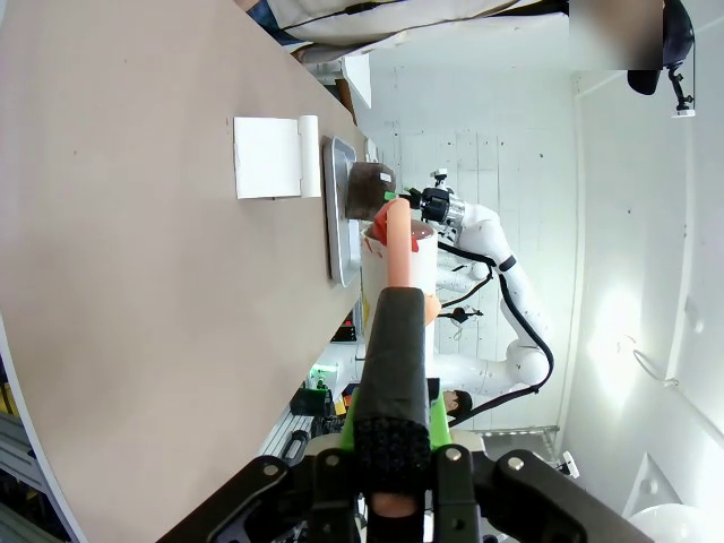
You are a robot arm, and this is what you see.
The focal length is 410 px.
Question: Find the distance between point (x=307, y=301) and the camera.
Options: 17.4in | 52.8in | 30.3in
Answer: 30.3in

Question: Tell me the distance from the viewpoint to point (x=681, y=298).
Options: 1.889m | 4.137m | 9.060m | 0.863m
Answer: 1.889m

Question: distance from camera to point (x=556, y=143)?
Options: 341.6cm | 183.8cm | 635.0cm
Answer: 341.6cm

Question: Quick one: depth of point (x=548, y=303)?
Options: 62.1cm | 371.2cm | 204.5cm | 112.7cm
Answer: 371.2cm

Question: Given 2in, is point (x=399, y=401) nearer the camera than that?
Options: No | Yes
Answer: No

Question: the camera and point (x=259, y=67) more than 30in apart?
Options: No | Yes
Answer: No

